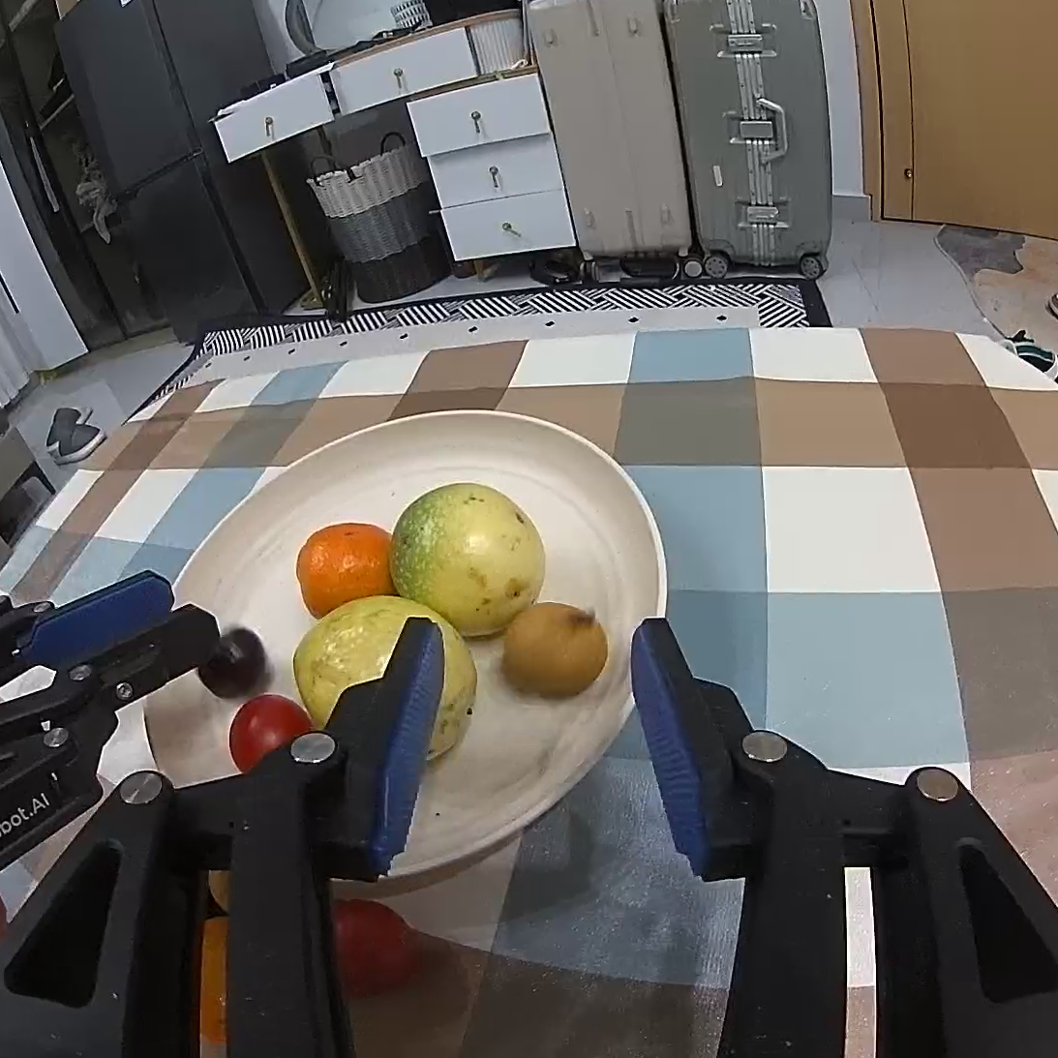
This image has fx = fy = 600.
**A vertical partition drawn in the image halfway between the small brown fruit at (555, 649) and the red fruit at (369, 945) splits the picture in two. Which part holds the small brown fruit at (555, 649): right or left?**
right

**To make the red fruit at (369, 945) as far from the camera as the small brown fruit at (555, 649), which way would the red fruit at (369, 945) need to move, toward the camera or away from the camera?**
away from the camera

**Suppose scene points in front of the lens get negative z values. Which object's z is the minimum of the two, the red fruit at (369, 945) or the small brown fruit at (555, 649)?**
the small brown fruit

**If a grasp were aimed at the exact centre of this view, on which side of the gripper would the red fruit at (369, 945) be, left or right?**
left

